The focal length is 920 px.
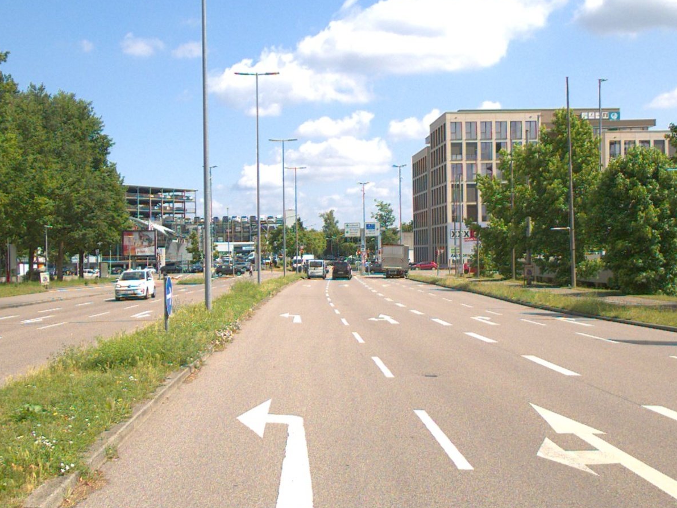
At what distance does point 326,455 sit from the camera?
7699mm

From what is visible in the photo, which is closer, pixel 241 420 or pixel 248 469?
pixel 248 469

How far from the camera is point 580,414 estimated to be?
1005 centimetres

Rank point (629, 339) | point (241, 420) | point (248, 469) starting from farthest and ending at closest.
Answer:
point (629, 339), point (241, 420), point (248, 469)

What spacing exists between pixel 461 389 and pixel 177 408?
397 centimetres

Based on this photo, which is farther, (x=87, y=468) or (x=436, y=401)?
(x=436, y=401)

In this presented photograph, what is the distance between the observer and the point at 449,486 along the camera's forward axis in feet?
21.7

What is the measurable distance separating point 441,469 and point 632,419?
3.52 metres

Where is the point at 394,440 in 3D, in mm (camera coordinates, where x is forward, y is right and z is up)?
(8384, 515, -1622)

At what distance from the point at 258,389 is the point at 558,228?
4693cm

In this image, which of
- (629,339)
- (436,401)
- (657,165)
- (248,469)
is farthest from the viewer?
(657,165)

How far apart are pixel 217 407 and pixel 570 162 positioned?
49.6m

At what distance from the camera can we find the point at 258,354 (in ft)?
53.4

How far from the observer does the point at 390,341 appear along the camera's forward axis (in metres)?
19.8

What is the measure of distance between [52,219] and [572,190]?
137 feet

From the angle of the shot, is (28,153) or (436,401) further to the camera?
(28,153)

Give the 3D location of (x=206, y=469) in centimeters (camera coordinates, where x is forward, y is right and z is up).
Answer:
(702, -102, -158)

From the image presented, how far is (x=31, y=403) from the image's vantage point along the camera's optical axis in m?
9.22

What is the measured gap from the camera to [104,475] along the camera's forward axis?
6.75m

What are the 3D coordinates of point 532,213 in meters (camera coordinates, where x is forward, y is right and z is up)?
(57.45, 12.08, 2.38)

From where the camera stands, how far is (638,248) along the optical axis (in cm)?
4297

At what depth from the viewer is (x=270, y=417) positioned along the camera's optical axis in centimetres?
962

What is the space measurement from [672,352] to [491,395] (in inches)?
322
